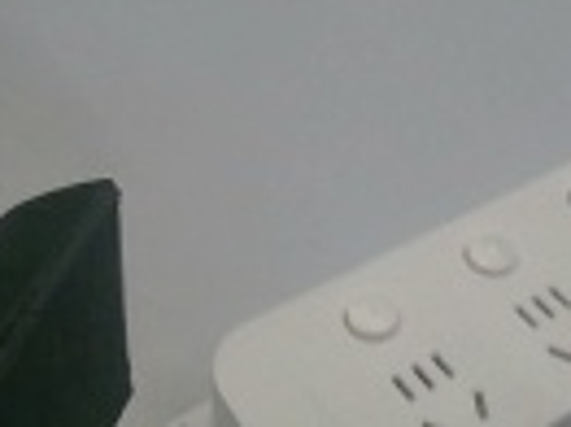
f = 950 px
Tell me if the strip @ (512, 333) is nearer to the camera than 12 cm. No.
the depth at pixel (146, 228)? Around 31.9 cm.
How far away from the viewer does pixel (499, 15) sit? Around 42.1 cm.
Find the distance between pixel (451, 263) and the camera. Around 27.0 cm.
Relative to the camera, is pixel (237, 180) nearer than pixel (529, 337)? No.
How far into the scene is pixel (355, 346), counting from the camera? Around 24.9 cm.
